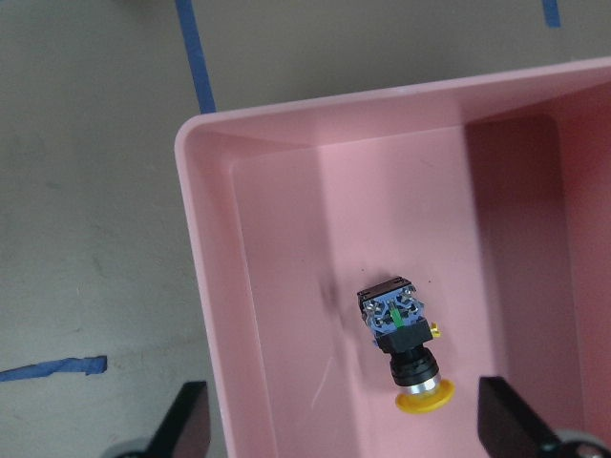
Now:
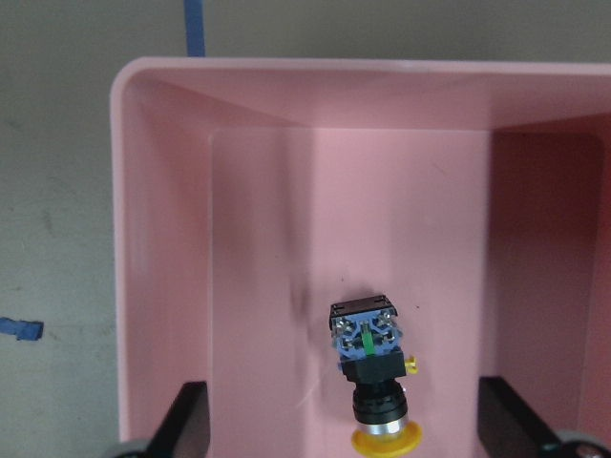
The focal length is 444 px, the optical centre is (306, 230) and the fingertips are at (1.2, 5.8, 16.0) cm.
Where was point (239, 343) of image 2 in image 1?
[284, 341]
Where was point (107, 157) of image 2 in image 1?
[141, 200]
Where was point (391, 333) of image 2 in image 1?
[414, 306]
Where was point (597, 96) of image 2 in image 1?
[543, 88]
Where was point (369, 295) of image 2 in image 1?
[388, 279]
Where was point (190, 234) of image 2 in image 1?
[232, 253]
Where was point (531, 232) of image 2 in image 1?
[510, 203]
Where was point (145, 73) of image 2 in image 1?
[199, 128]
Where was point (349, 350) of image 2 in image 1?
[382, 326]
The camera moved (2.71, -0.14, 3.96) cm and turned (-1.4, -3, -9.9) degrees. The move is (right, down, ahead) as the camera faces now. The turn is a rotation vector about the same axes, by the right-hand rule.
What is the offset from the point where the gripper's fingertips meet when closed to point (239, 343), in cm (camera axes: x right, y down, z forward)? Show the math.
Match in image 1: (284, 341)
Lens distortion: small
Corrected for the turn = (284, 341) rotated by (1.4, 3, 9.9) degrees = (290, 326)
Disparity in x = 290 − 239 = 51 px
Pixels from centre = 290 − 306 = -16 px
Depth = (focal length × move right − pixels from centre × move ahead) ÷ disparity = (444 × 2.71 − (-16) × 3.96) ÷ 51 = (1203.24 − (-63.36)) ÷ 51 = 1266.6 ÷ 51 = 24.8 cm
Right of the camera = (x − centre x) × depth ÷ focal length = (239 − 306) × 24.8 ÷ 444 = -3.7 cm
Down from the camera = (y − centre y) × depth ÷ focal length = (343 − 230) × 24.8 ÷ 444 = 6.3 cm
Offset = (right, down, depth) − fingertips = (-3.7, 6.3, 24.8) − (1.2, 5.8, 16.0) = (-4.9, 0.5, 8.8) cm
Between the fingers? no
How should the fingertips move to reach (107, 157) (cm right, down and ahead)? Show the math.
Match in image 1: (141, 200)
Lens distortion: small
Corrected for the turn = (141, 200) rotated by (1.4, 3, 9.9) degrees = (175, 164)
Disparity in x = 175 − 107 = 68 px
Pixels from centre = 175 − 306 = -131 px
Depth = (focal length × move right − pixels from centre × move ahead) ÷ disparity = (444 × 2.71 − (-131) × 3.96) ÷ 68 = (1203.24 − (-518.76)) ÷ 68 = 1722 ÷ 68 = 25.3 cm
Right of the camera = (x − centre x) × depth ÷ focal length = (107 − 306) × 25.3 ÷ 444 = -11.3 cm
Down from the camera = (y − centre y) × depth ÷ focal length = (157 − 230) × 25.3 ÷ 444 = -4.2 cm
Offset = (right, down, depth) − fingertips = (-11.3, -4.2, 25.3) − (1.2, 5.8, 16.0) = (-12.5, -10.0, 9.3) cm
Between the fingers? no
